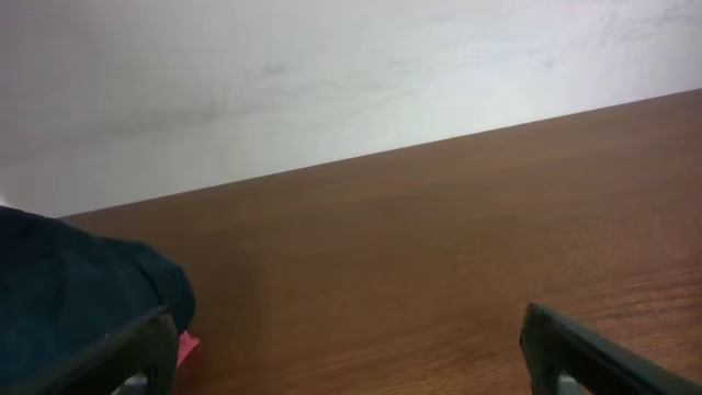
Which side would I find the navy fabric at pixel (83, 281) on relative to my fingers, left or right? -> To line up with the navy fabric at pixel (83, 281), the gripper must shift left.
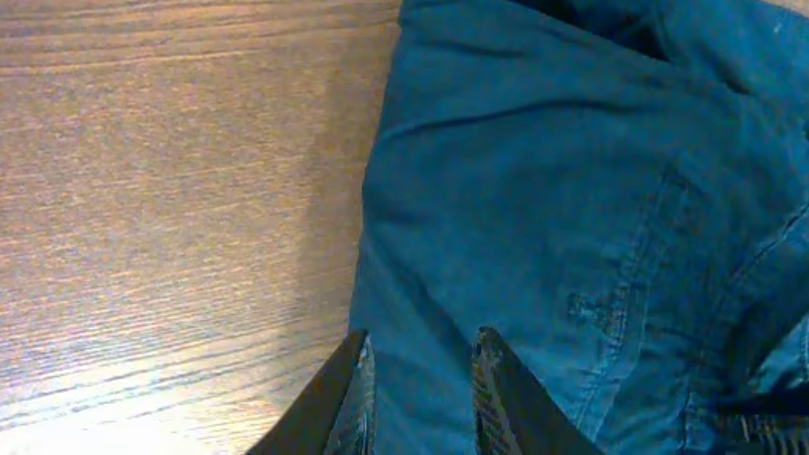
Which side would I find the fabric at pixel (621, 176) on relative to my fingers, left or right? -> To line up with the fabric at pixel (621, 176), the gripper must shift right.
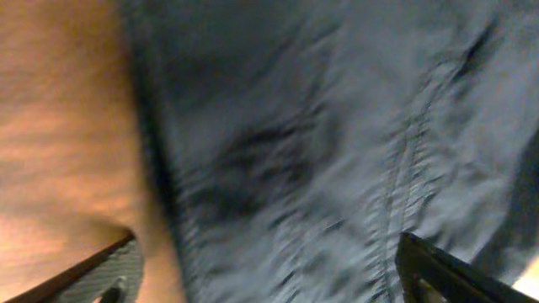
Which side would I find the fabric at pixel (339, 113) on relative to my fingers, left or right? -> To line up with the fabric at pixel (339, 113), the gripper must shift right.
